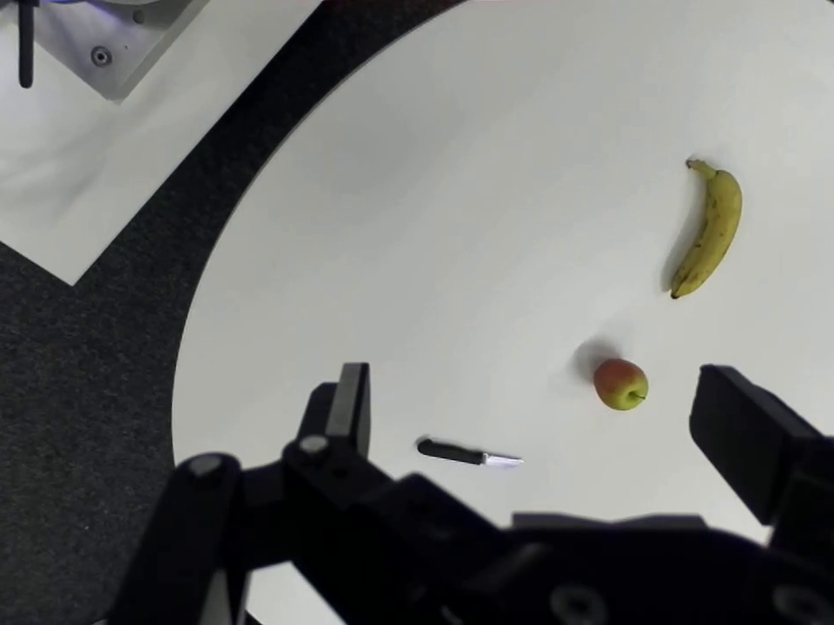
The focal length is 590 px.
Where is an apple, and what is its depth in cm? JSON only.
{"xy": [619, 378], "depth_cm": 79.7}
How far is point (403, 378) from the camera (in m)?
0.777
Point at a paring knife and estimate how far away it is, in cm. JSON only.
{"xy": [439, 450], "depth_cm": 83.1}
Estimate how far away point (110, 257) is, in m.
1.325
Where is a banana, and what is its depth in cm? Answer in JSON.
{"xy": [704, 254], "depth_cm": 77.3}
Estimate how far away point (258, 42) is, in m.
0.550
